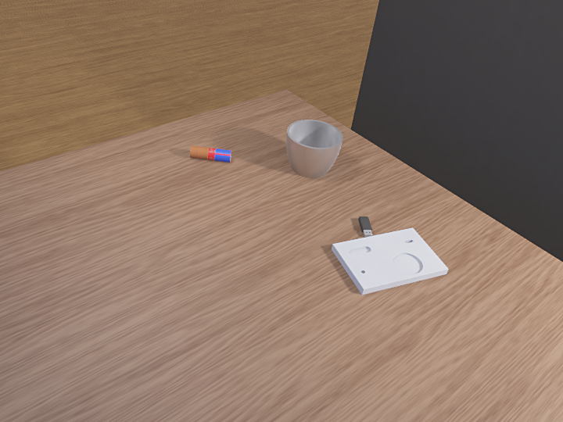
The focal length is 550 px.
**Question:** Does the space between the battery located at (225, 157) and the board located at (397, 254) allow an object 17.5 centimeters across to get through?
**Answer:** yes

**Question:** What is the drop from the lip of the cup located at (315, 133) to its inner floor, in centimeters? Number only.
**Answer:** 6.4

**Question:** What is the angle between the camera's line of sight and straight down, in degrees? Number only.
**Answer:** 52

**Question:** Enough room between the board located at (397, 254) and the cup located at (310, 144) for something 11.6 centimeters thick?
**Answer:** yes

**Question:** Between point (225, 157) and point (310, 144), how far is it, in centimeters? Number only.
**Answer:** 15.8

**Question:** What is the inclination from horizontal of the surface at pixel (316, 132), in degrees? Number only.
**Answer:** 84

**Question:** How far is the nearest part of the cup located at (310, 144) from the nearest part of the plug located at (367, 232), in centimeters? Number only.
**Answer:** 11.6

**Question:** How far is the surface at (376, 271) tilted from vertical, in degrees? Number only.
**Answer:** 90

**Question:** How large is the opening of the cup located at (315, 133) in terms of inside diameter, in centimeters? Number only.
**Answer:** 8.9

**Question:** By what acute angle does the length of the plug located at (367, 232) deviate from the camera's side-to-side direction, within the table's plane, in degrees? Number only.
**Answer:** 85

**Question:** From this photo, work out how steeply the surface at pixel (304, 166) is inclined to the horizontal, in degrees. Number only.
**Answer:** 76

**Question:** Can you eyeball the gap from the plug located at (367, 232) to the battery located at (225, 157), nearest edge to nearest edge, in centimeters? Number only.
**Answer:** 24.7

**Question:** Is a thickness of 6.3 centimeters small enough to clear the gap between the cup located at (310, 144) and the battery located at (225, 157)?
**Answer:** yes

